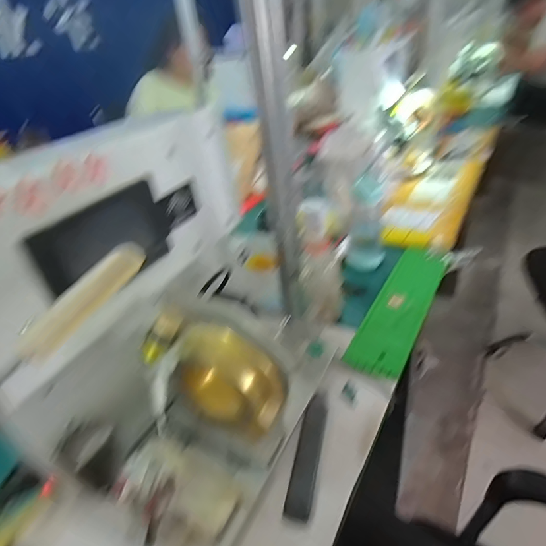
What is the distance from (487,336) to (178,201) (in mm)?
1872

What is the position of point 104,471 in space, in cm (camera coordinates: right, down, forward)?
(-17.5, 20.6, 40.2)

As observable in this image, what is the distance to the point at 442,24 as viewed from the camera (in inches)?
80.41

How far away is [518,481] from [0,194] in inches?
25.56

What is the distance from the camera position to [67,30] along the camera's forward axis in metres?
2.219

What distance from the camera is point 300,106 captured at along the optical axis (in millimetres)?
1582

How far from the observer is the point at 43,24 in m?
2.132

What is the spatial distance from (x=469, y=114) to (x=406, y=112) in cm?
97.1

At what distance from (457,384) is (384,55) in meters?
1.150

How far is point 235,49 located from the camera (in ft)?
5.055

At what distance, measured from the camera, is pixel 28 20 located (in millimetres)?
2069

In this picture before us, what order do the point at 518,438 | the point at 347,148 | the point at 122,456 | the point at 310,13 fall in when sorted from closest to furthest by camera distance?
1. the point at 122,456
2. the point at 347,148
3. the point at 518,438
4. the point at 310,13

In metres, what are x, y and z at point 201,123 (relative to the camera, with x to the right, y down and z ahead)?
(-0.083, -0.172, 0.454)

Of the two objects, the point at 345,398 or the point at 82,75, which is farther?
the point at 82,75

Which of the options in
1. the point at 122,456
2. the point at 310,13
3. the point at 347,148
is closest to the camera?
the point at 122,456

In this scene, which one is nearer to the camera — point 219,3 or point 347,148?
point 347,148

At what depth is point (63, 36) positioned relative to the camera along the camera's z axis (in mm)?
2224

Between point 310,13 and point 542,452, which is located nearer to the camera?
point 542,452

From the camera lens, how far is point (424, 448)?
4.327 ft

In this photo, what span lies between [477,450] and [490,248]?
1086mm

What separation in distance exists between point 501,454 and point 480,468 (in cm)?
8.9

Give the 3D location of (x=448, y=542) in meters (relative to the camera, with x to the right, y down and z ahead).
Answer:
(0.265, 0.408, 0.583)

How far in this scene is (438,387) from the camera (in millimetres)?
1457
